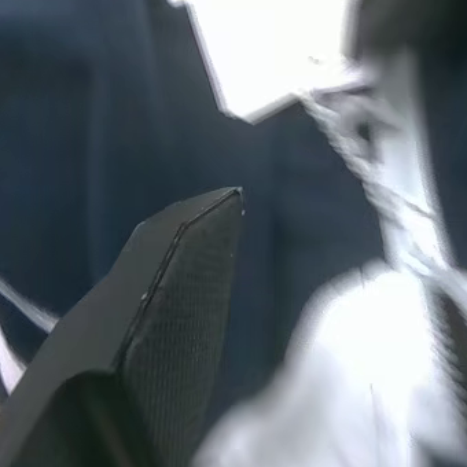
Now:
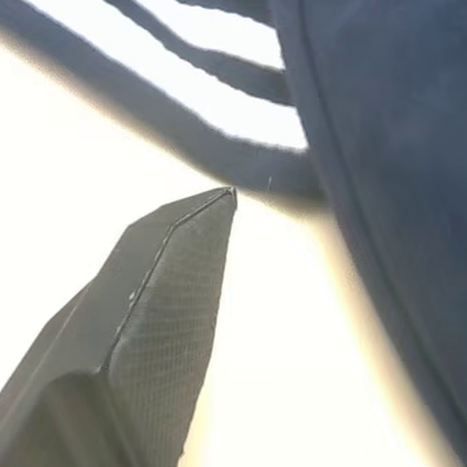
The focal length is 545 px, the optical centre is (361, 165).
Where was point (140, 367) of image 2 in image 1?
on the gripper
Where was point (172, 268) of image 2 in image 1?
on the gripper
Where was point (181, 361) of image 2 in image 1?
on the gripper
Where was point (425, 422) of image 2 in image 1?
out of view
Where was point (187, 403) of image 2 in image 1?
on the gripper
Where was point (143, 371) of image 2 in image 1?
on the gripper
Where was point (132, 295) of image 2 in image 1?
on the gripper
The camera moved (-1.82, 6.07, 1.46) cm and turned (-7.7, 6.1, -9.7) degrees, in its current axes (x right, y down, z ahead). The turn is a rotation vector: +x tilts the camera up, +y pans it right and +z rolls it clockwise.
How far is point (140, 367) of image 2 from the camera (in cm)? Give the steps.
Same point in image 1: it moves with the camera, so can't triangulate
Depth by eye ≈ 6.4 cm
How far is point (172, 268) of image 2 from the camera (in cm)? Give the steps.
Same point in image 1: it moves with the camera, so can't triangulate
Depth by eye ≈ 7.6 cm
